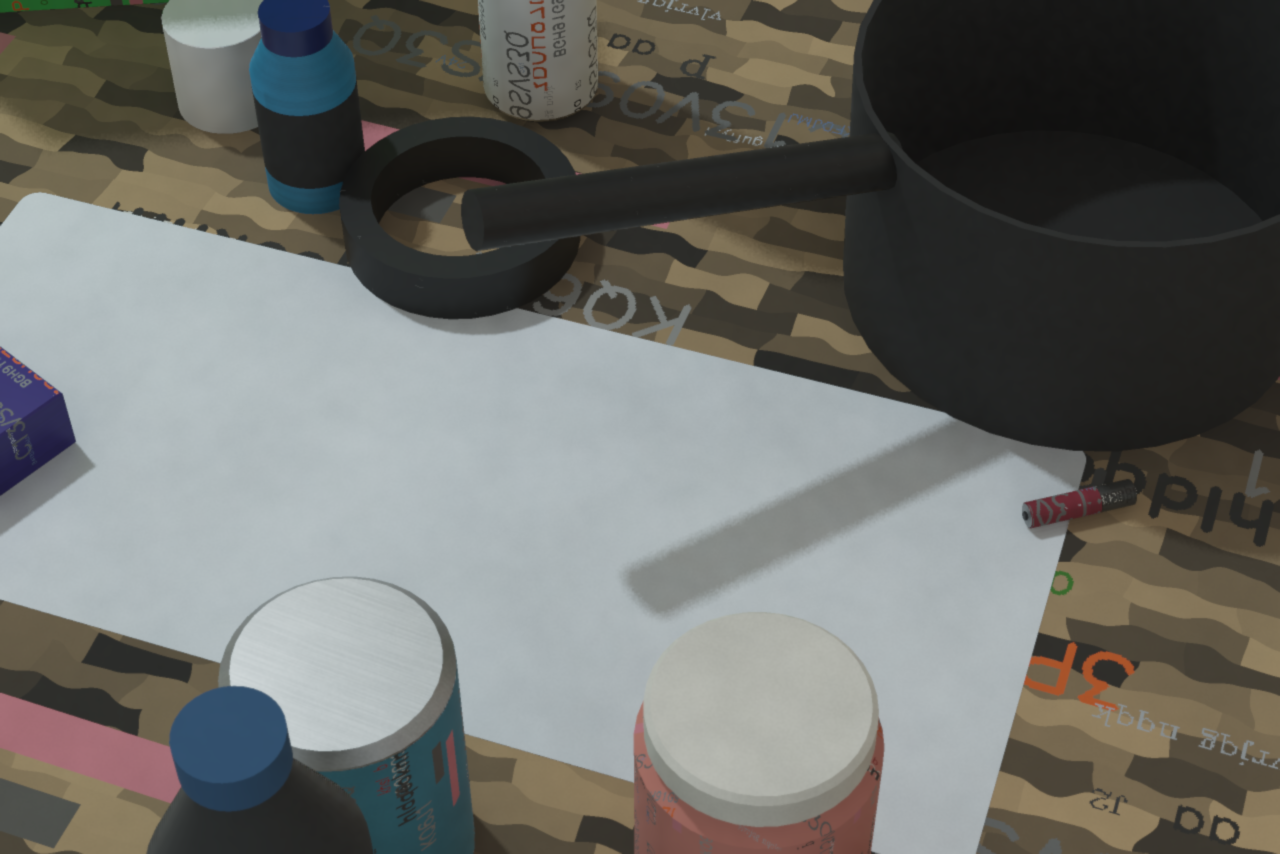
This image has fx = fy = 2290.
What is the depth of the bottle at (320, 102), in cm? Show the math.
Actual span ≈ 4.4 cm
Opposite edges: (256, 111), (358, 98)
Apparent span = √((358 - 256)² + (111 - 98)²) = 103 px
Depth = focal length × actual span / apparent span = 2290 × 4.4 / 103 = 97.8 cm
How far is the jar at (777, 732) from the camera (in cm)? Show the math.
Actual span ≈ 7.5 cm
Opposite edges: (634, 732), (882, 732)
Apparent span = 882 - 634 = 248 px
Depth = focal length × actual span / apparent span = 2290 × 7.5 / 248 = 69.3 cm
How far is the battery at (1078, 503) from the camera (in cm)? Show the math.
Actual span ≈ 4.6 cm
Opposite edges: (1022, 516), (1135, 490)
Apparent span = √((1135 - 1022)² + (516 - 490)²) = 116 px
Depth = focal length × actual span / apparent span = 2290 × 4.6 / 116 = 90.8 cm
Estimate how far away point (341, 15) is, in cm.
110.3
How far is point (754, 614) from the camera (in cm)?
69.5
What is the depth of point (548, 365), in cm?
94.6
